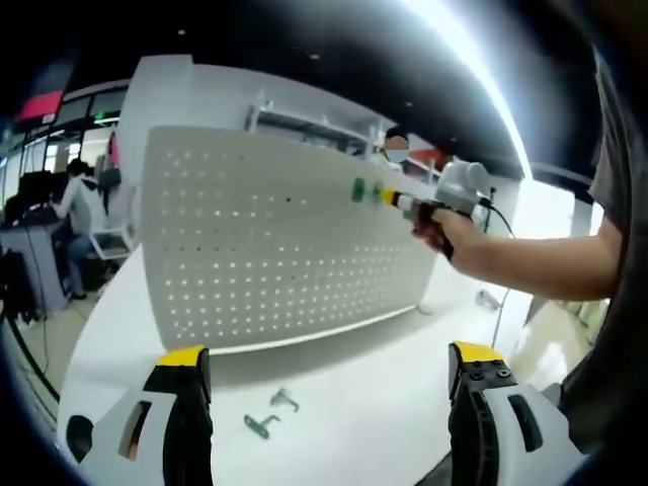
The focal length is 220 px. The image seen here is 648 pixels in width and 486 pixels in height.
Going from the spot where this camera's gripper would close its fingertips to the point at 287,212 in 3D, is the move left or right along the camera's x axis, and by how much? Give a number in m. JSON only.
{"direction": "left", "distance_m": 0.058}

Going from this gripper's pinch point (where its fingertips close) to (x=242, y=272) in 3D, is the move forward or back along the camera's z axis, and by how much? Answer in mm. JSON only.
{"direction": "forward", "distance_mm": 187}

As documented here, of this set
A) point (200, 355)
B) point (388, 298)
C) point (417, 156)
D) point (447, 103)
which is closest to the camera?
point (200, 355)

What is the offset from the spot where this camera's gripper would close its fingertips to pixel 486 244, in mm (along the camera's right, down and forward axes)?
(202, -54, 91)

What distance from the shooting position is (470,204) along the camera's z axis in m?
0.24

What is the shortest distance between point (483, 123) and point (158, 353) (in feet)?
13.67

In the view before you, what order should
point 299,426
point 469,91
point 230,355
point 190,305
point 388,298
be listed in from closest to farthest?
point 299,426 < point 190,305 < point 230,355 < point 388,298 < point 469,91

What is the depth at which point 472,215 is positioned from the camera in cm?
25.6

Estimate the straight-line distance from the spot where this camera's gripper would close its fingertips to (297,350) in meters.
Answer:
0.31

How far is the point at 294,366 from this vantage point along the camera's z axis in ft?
1.14

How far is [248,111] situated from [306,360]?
2.83 meters

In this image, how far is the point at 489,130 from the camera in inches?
96.80

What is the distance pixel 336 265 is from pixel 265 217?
0.549 feet

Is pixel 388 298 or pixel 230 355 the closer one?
pixel 230 355

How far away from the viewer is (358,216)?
0.40 m

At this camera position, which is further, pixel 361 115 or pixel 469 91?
pixel 361 115

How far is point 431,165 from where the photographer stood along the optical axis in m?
3.37

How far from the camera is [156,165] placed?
196 millimetres

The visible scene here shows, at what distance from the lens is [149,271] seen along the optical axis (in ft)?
0.75

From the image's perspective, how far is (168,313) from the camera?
260 millimetres

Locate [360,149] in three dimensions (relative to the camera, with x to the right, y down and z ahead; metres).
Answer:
(0.507, -1.465, 2.946)

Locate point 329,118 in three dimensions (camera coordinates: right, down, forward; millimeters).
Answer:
(39, -1881, 2747)

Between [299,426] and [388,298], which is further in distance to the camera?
[388,298]

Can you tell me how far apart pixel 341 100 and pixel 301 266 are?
327.4 cm

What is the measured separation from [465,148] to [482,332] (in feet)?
14.59

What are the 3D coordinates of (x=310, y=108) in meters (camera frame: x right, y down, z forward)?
(-0.232, -1.944, 2.560)

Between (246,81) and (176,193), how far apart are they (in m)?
2.87
